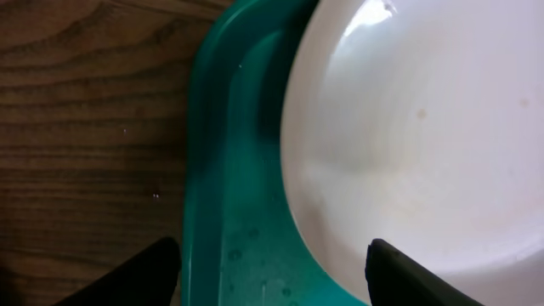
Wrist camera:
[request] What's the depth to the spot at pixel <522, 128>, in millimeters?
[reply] 131 millimeters
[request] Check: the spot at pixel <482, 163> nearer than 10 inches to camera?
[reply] Yes
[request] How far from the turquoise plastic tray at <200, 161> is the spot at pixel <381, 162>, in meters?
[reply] 0.09 meters
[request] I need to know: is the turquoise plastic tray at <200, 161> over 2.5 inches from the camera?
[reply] Yes
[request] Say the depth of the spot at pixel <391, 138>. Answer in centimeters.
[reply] 13 centimeters
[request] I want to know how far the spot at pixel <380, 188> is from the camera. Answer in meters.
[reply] 0.13 meters
